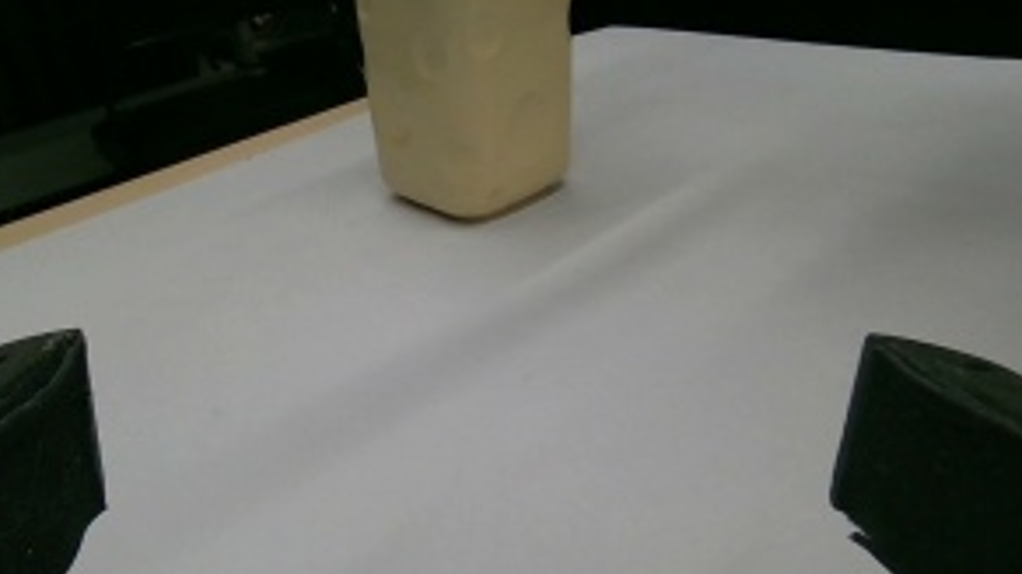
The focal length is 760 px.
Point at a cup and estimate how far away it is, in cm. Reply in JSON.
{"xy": [460, 15], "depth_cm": 32.5}
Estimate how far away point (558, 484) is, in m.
0.229
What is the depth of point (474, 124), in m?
0.351
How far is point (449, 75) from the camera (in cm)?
34.1
